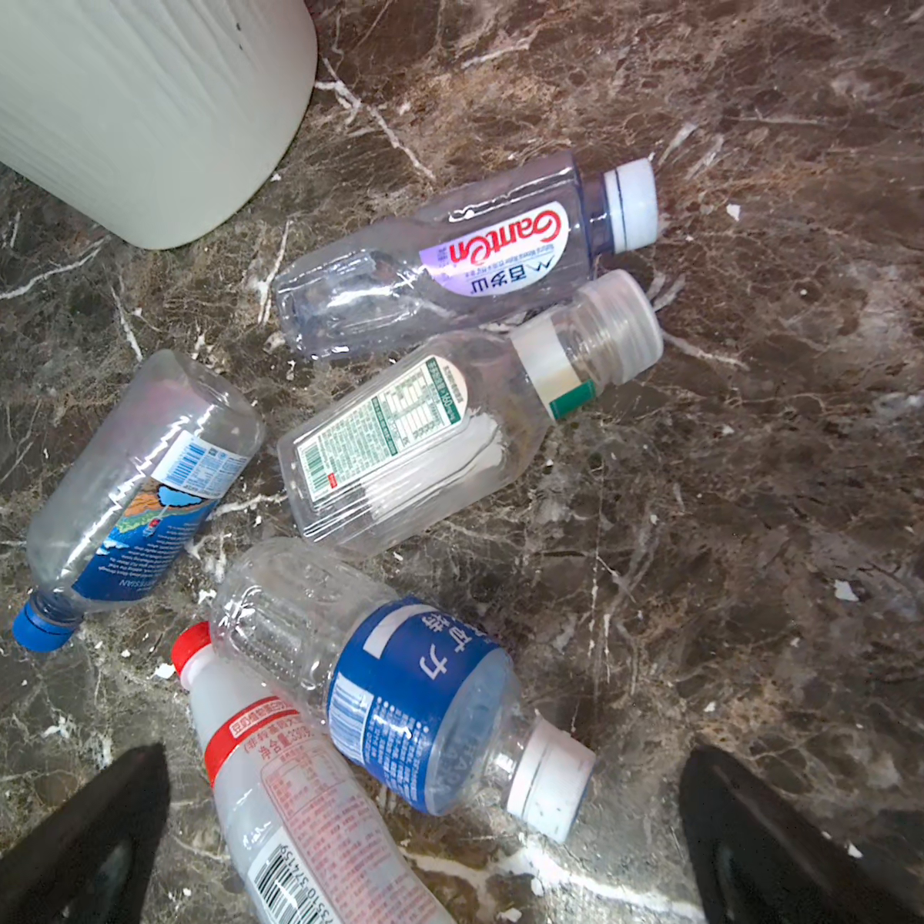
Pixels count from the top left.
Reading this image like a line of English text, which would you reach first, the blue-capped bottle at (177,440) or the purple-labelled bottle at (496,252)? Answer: the blue-capped bottle
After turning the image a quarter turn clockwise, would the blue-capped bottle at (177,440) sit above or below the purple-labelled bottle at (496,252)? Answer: above
